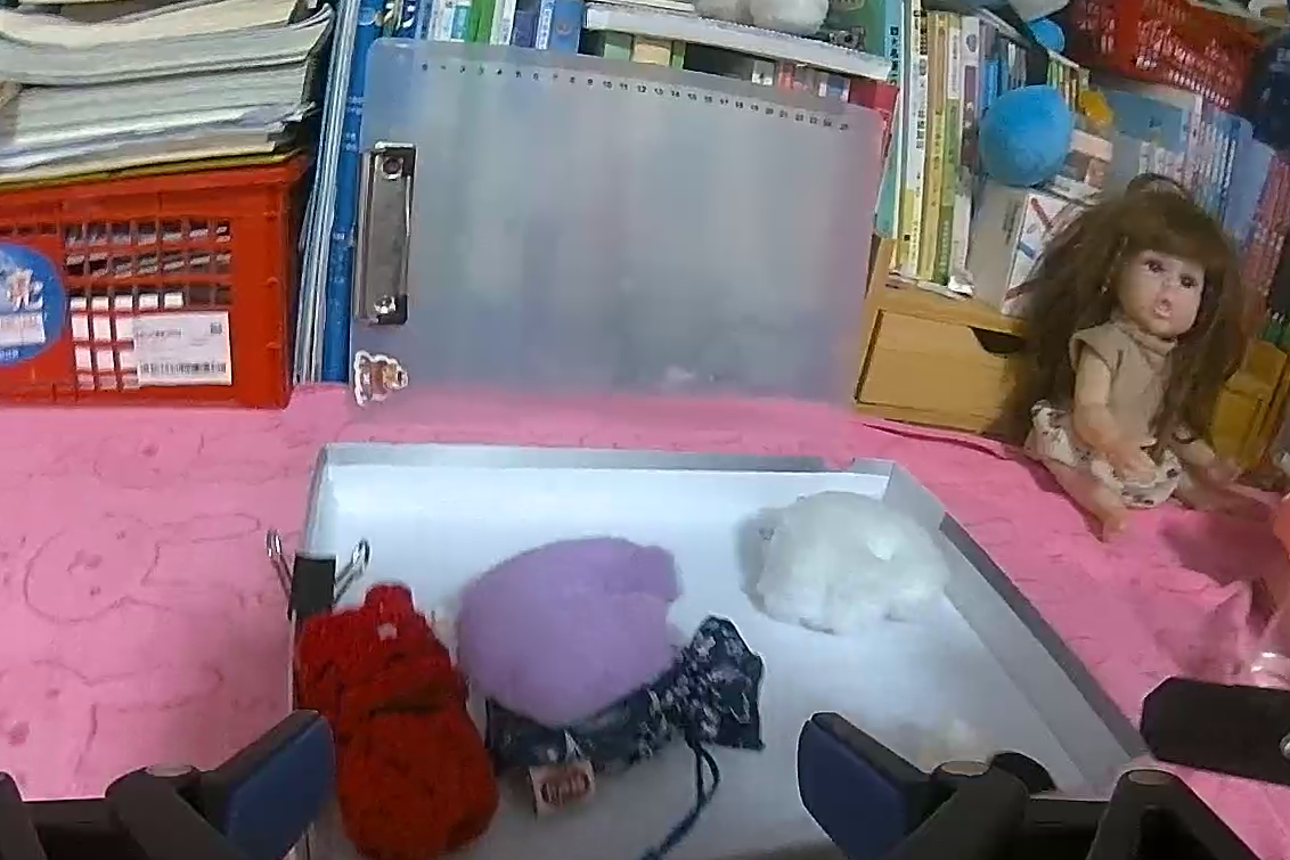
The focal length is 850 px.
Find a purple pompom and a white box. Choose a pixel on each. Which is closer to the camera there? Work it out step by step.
Purple pompom: pixel (564, 624), depth: about 25.1 cm
White box: pixel (438, 516), depth: about 38.6 cm
Comparison: 25.1 < 38.6
Closer to the camera: purple pompom
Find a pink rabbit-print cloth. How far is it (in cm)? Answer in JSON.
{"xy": [51, 598], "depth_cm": 30.7}
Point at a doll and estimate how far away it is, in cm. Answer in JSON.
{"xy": [1141, 316], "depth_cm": 48.3}
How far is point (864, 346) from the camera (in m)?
0.560
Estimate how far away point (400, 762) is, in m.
0.218
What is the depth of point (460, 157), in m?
0.434
